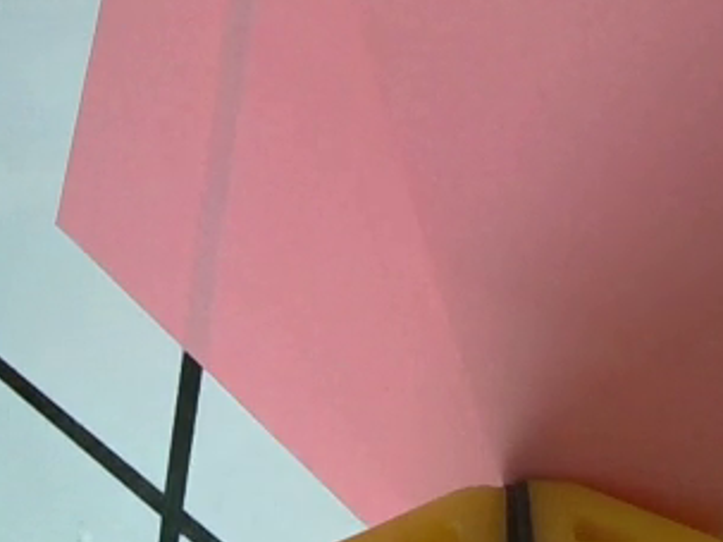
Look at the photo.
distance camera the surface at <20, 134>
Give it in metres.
0.142 m or so.
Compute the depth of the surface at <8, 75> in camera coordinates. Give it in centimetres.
The camera is 14.1 cm from the surface at <8, 75>.
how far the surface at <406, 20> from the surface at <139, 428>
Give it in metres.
~0.075 m
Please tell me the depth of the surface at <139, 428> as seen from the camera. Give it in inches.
Roughly 5.5 in from the viewpoint.
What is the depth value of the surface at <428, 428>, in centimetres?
It's roughly 10.2 cm from the lens.
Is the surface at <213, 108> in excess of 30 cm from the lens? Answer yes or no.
No.
